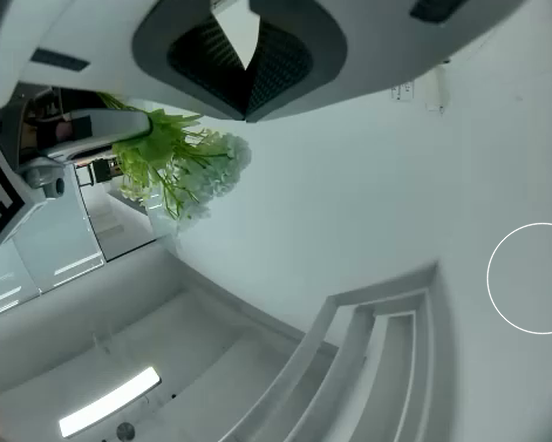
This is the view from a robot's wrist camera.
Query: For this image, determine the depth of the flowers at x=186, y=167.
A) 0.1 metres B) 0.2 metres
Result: B)
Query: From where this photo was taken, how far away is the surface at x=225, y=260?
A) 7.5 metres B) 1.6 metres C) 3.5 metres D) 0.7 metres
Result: B)
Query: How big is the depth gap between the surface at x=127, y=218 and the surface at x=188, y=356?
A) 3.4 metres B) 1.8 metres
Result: B)
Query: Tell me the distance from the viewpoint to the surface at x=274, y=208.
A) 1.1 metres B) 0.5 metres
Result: A)
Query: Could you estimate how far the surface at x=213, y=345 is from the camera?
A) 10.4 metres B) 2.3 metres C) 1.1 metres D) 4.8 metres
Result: B)
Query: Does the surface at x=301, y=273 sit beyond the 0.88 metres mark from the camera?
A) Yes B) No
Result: A)
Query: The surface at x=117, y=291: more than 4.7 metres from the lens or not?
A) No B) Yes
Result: A)
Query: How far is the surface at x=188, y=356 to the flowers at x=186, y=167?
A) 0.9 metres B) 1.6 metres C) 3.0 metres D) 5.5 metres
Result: C)
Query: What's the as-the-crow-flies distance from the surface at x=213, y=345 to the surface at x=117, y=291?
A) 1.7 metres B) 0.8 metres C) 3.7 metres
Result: A)
